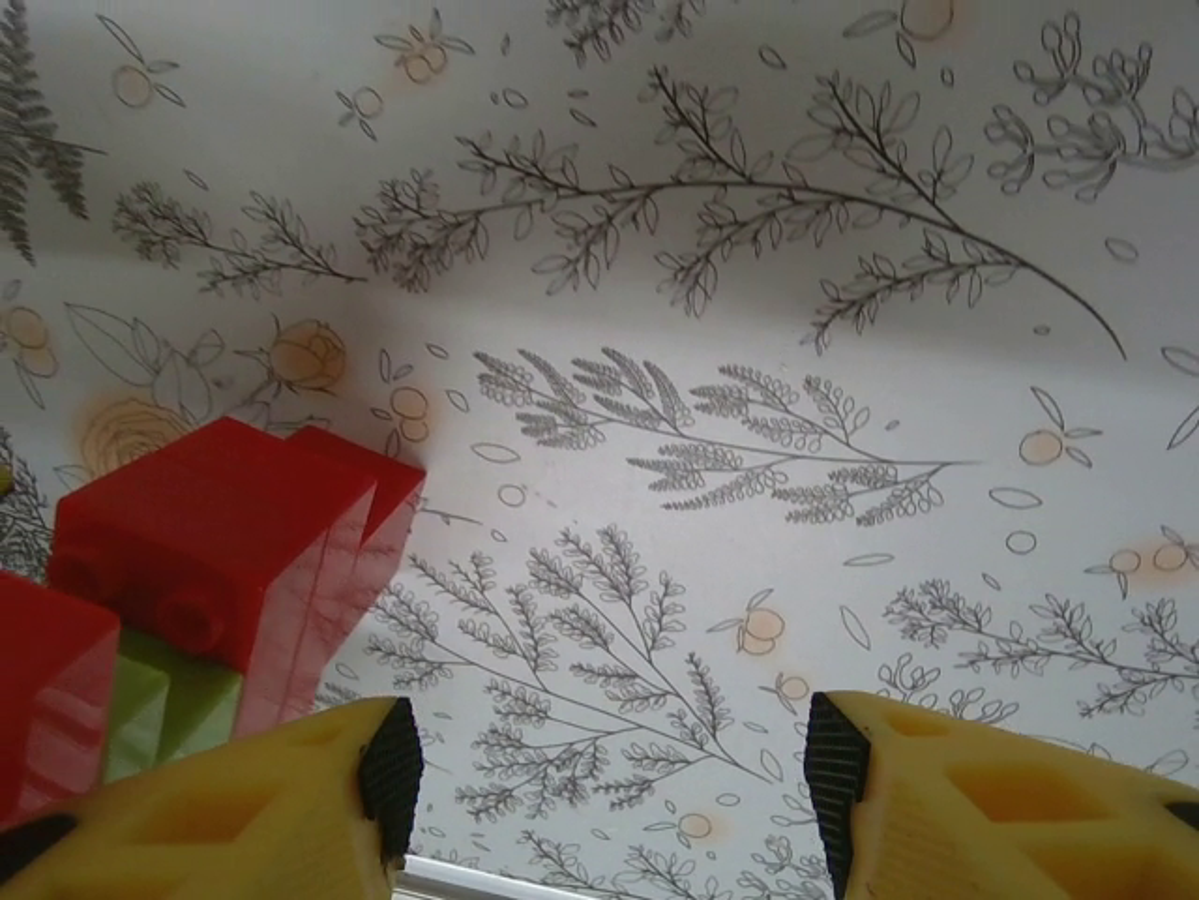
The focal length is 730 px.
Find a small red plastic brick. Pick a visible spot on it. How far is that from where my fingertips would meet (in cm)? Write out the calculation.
Where the fingertips would meet: at (614, 728), depth ≈ 9.3 cm
Small red plastic brick: at (201, 567), depth ≈ 10.9 cm
Forward = object depth − fingertip depth = 10.9 − 9.3 = 1.6 cm
Right of the fingertips ≈ -6.2 cm
Down from the fingertips ≈ -1.8 cm
Total distance = √(forward² + right² + down²) = √(1.6² + (-6.2)² + (-1.8)²) = 6.7 cm
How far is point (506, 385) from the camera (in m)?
0.167
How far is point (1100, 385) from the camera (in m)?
0.150
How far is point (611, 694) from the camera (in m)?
0.193
